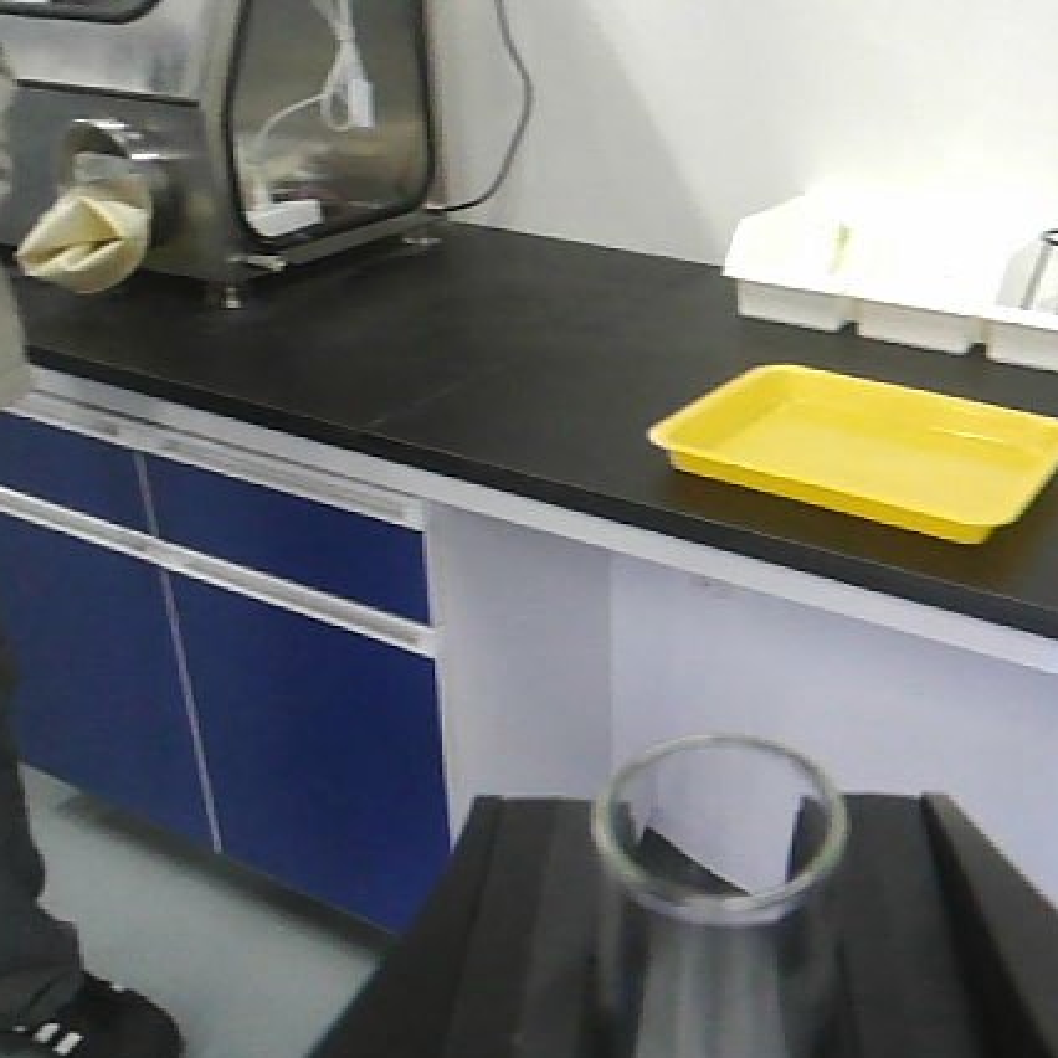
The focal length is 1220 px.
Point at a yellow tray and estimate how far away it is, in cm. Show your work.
Pixel: (940, 465)
Edges: (685, 410), (1039, 487)
Apparent size = sqrt((1039 - 685)**2 + (487 - 410)**2) = 362 px
Real size ~ 32.8 cm
Distance = focal length * real size / apparent size = 1220 * 32.8 / 362 = 110.5 cm
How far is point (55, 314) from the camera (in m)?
1.448
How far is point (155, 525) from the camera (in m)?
1.406
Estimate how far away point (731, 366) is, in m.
1.354
